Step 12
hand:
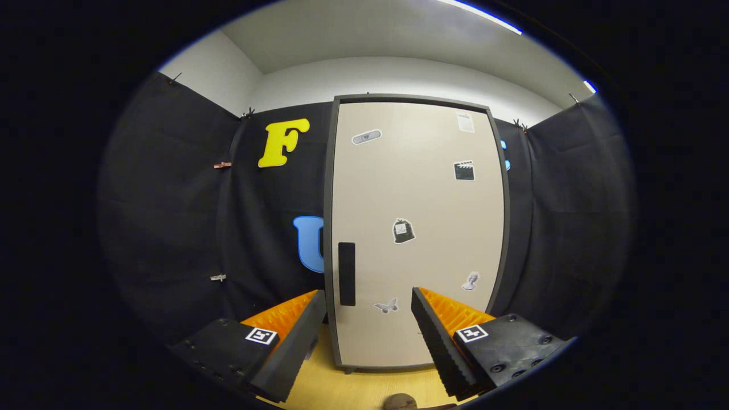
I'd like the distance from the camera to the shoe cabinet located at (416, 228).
33.2 centimetres
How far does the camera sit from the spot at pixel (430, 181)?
33.0 centimetres
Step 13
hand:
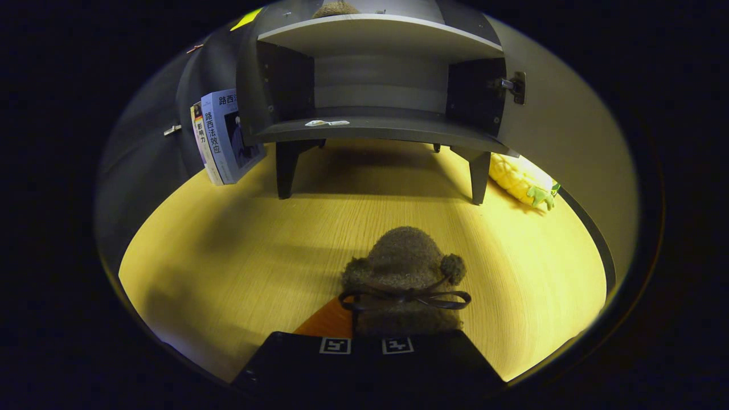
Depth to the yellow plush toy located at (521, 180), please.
25.3 centimetres
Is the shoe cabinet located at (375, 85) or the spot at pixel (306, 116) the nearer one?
The spot at pixel (306, 116)
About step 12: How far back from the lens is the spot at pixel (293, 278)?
77.7 centimetres
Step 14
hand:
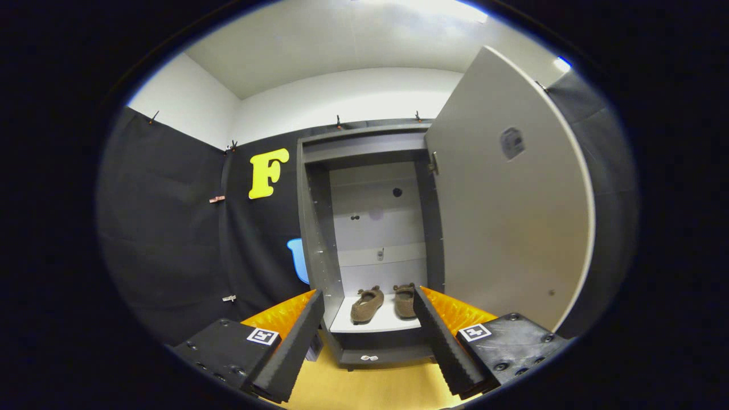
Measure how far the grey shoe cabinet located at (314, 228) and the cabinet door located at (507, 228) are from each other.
43.5 centimetres
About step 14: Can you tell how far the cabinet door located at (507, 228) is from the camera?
21.6 centimetres
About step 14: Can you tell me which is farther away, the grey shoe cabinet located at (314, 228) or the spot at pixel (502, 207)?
The grey shoe cabinet located at (314, 228)
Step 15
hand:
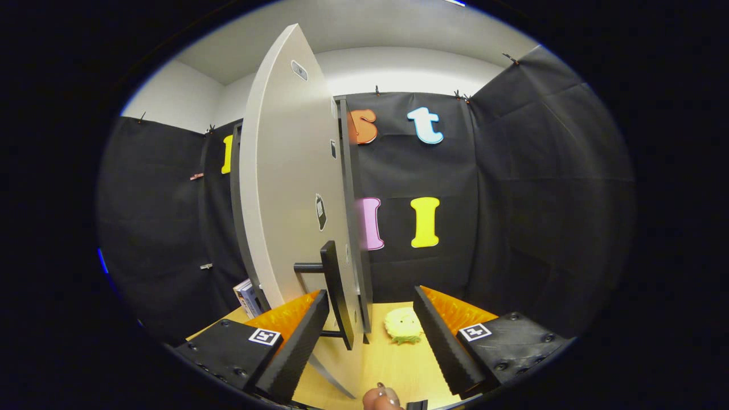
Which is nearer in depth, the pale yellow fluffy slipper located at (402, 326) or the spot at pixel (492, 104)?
The pale yellow fluffy slipper located at (402, 326)
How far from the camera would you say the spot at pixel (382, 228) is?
93.0 centimetres
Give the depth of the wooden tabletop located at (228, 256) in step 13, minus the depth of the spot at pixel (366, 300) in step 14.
-38.9 centimetres
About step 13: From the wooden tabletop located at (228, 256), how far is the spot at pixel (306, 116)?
28.1 centimetres
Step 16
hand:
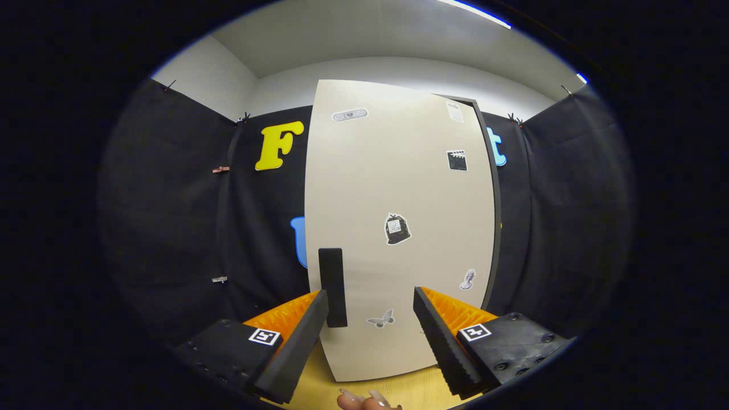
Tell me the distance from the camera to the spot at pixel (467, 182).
28.8 centimetres
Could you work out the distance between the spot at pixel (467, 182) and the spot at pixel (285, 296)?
89.6 centimetres
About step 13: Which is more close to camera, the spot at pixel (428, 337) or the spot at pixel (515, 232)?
The spot at pixel (428, 337)
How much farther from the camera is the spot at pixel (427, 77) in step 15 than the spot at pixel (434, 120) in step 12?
52.0 centimetres
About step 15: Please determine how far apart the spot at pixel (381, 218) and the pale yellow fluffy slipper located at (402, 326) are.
58.3 centimetres
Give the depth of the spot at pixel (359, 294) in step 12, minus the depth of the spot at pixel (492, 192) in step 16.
4.5 centimetres
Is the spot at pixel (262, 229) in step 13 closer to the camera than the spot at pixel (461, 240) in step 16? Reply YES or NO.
YES
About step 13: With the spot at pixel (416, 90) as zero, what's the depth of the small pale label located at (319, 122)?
-15.0 centimetres
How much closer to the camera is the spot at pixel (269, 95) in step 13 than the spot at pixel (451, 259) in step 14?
22.3 centimetres
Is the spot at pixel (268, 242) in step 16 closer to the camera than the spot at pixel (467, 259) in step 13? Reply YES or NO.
NO
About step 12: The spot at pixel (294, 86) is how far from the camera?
88.5 centimetres
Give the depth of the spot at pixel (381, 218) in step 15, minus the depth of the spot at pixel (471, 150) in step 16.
63.3 centimetres
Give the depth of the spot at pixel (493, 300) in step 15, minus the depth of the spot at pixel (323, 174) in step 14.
12.1 centimetres
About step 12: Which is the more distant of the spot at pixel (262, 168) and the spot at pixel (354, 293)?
The spot at pixel (262, 168)
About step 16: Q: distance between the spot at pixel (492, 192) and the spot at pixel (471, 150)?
10.0 centimetres
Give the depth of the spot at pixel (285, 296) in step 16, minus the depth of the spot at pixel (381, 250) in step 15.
-20.0 centimetres
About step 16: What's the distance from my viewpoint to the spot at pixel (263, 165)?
78.7 centimetres
